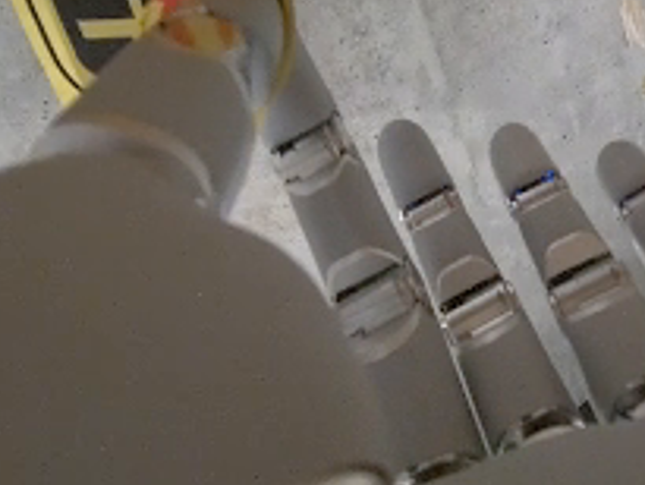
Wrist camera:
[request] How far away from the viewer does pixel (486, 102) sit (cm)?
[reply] ~102.1 cm
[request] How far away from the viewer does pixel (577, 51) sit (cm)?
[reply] ~105.0 cm
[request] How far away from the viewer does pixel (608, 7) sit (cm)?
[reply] ~103.9 cm
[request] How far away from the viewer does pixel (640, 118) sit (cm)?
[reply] ~116.3 cm
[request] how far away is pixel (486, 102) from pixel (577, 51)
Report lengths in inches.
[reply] ~7.0 in
